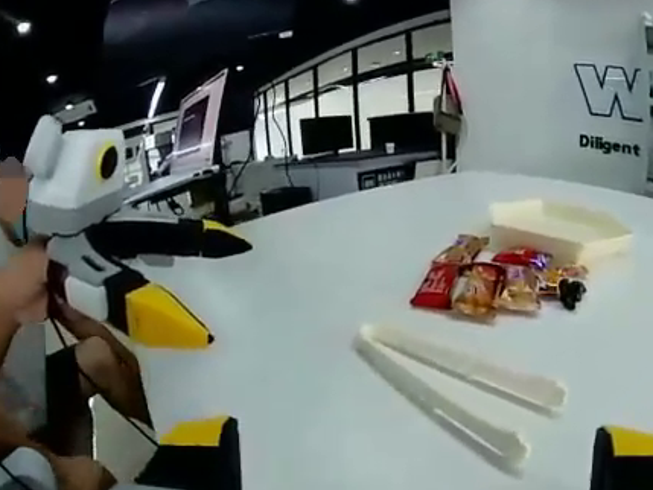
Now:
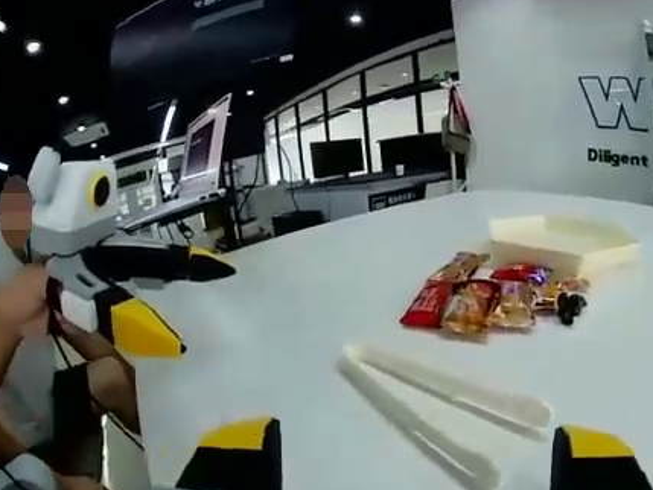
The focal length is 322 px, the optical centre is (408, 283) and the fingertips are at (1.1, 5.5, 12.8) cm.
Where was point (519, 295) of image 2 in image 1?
[525, 280]
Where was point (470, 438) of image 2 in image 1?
[491, 416]
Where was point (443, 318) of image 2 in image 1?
[453, 300]
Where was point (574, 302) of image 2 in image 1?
[575, 288]
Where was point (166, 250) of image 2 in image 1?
[178, 224]
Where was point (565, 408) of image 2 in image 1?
[576, 389]
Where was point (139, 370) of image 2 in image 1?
[146, 357]
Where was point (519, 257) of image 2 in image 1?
[520, 242]
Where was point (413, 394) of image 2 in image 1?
[430, 374]
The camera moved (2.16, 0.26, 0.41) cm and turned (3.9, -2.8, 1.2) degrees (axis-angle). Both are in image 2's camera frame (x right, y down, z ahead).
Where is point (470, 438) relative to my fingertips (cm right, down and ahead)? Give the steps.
Match in image 1: (491, 416)
Lens distortion: large, but it mostly cancels out here
Corrected for the turn = (491, 416) rotated by (-3.9, 2.8, -1.2) degrees = (514, 443)
Disparity in x = 514 − 470 = 44 px
Pixels from centre = 514 − 408 = 106 px
Depth = (focal length × move right − pixels from centre × move ahead) / disparity = (322 × 2.16 − 106 × 0.41) / 44 = (695.52 − 43.46) / 44 = 652.06 / 44 = 14.8 cm
Right of the camera ≈ 3.2 cm
Down from the camera ≈ 7.9 cm
From the fingertips = (right, down, depth) − fingertips = (3.2, 7.9, 14.8) − (1.1, 5.5, 12.8) = (2.1, 2.4, 2.0) cm
Would the fingertips close on that exact spot? no
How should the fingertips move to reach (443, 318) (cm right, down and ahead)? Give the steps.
Match in image 1: (453, 300)
Lens distortion: small
Corrected for the turn = (453, 300) rotated by (-3.9, 2.8, -1.2) degrees = (470, 321)
Disparity in x = 470 − 443 = 27 px
Pixels from centre = 470 − 408 = 62 px
Depth = (focal length × move right − pixels from centre × move ahead) / disparity = (322 × 2.16 − 62 × 0.41) / 27 = (695.52 − 25.42) / 27 = 670.1 / 27 = 24.8 cm
Right of the camera = (x − centre x) × depth / focal length = (443 − 408) × 24.8 / 322 = 2.7 cm
Down from the camera = (y − centre y) × depth / focal length = (318 − 283) × 24.8 / 322 = 2.7 cm
From the fingertips = (right, down, depth) − fingertips = (2.7, 2.7, 24.8) − (1.1, 5.5, 12.8) = (1.6, -2.8, 12.0) cm
Would the fingertips close on that exact spot? no
